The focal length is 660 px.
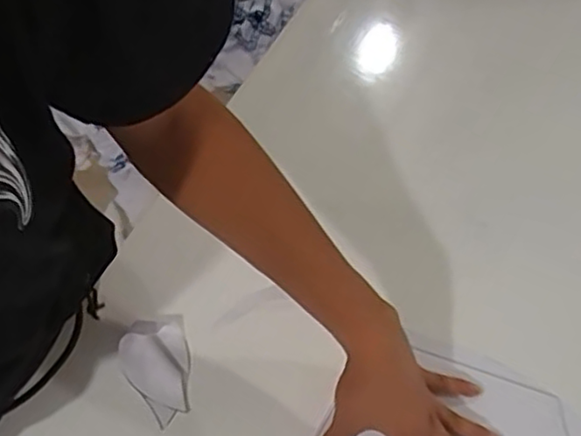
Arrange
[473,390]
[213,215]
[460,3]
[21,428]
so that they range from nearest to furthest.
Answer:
[213,215]
[21,428]
[473,390]
[460,3]

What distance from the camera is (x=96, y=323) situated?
570 millimetres

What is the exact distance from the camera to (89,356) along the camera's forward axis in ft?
1.847

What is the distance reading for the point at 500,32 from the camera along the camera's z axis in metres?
0.897

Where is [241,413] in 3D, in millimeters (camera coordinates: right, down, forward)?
(-42, 169, 563)

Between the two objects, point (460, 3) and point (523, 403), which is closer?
point (523, 403)

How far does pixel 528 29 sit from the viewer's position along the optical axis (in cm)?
87.1

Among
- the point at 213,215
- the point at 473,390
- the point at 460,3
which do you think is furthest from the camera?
the point at 460,3

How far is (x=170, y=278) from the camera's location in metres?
0.607

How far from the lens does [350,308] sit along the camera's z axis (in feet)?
1.612

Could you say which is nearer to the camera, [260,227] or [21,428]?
[260,227]

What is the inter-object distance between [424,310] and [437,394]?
82mm

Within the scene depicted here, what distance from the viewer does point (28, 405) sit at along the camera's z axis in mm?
540

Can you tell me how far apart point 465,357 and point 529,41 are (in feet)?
1.508

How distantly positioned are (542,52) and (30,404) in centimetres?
74.4

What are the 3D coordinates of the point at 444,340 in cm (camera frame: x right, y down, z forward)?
(13.9, 11.2, 62.1)

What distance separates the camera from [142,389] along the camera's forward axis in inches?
22.08

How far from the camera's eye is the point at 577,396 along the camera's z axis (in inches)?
27.42

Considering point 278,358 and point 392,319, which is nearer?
point 392,319

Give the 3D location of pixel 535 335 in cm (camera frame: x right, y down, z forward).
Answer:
(25.0, 12.2, 71.2)

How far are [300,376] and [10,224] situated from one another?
345 millimetres

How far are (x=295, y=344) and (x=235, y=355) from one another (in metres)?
0.055

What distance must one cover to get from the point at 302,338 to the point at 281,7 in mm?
1375
